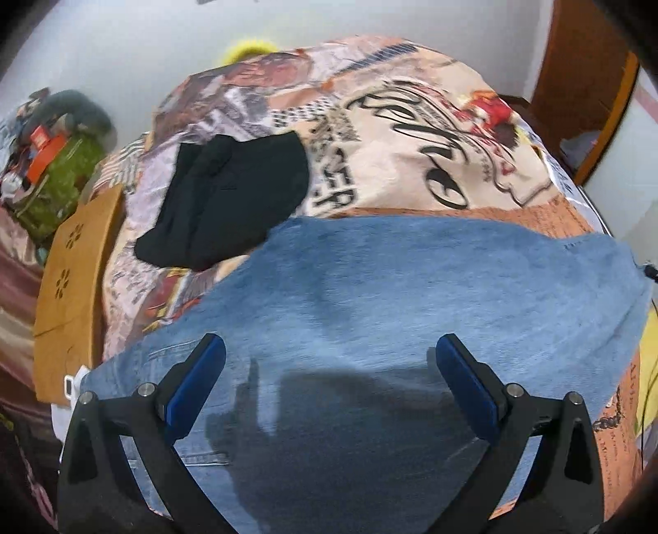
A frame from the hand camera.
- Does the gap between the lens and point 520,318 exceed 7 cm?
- Yes
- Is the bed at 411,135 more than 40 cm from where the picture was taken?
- No
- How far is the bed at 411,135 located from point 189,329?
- 30.5 cm
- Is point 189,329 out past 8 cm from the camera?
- Yes
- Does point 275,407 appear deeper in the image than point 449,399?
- Yes
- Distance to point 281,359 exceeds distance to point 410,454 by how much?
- 5.5 cm
